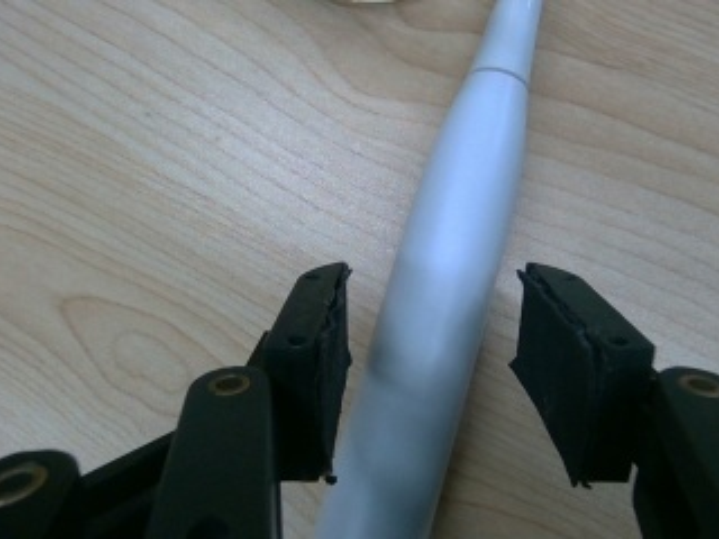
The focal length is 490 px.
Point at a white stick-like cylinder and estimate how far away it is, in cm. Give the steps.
Pixel: (410, 400)
Edges: (396, 259), (494, 287)
Apparent span = √((494 − 396)² + (287 − 259)²) = 102 px
Actual span ≈ 2.4 cm
Depth = focal length × actual span / apparent span = 490 × 2.4 / 102 = 11.5 cm
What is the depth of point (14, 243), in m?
0.14
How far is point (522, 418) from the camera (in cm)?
12.2
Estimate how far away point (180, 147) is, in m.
0.14
